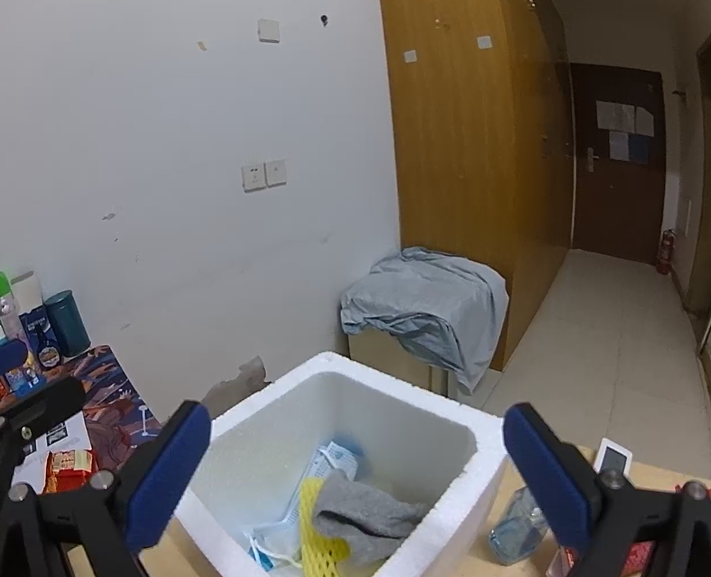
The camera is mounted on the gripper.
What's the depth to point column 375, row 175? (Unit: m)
approximately 1.52 m

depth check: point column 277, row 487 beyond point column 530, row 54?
no

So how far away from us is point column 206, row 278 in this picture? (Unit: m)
approximately 1.01 m

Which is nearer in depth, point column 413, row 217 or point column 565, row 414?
point column 565, row 414

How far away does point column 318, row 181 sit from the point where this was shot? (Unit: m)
approximately 1.28 m

